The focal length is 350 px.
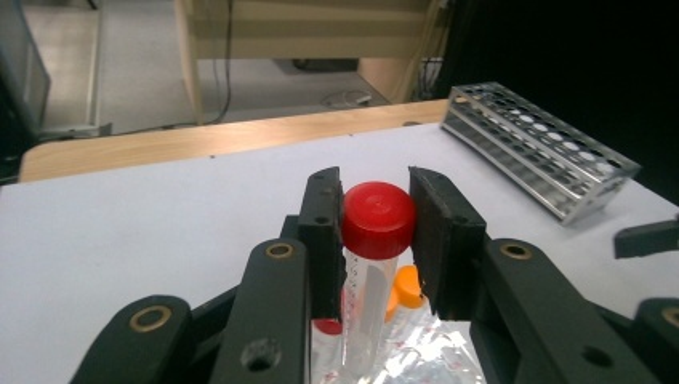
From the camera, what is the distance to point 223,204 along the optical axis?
0.372m

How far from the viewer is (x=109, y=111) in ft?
5.476

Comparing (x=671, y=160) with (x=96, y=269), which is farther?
(x=671, y=160)

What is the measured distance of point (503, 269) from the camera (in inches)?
2.62

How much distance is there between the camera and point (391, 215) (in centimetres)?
9.6

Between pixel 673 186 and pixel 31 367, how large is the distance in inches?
48.32

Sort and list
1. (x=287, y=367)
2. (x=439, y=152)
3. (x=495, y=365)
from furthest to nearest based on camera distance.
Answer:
(x=439, y=152) > (x=495, y=365) > (x=287, y=367)

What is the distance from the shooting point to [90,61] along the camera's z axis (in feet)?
6.624

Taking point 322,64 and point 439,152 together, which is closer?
point 439,152

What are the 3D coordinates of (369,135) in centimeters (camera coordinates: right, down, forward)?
(4.5, -8.6, 52.6)

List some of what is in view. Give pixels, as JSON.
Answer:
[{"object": "clear plastic tube", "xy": [380, 218]}]

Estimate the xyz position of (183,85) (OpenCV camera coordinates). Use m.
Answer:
(-0.882, -0.604, 1.959)

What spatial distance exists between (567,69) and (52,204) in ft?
4.290

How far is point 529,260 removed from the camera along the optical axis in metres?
0.069

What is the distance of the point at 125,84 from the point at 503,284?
7.423 ft

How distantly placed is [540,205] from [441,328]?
1.040 feet

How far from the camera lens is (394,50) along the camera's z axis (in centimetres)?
179.6

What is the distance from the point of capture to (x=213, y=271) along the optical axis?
308 mm
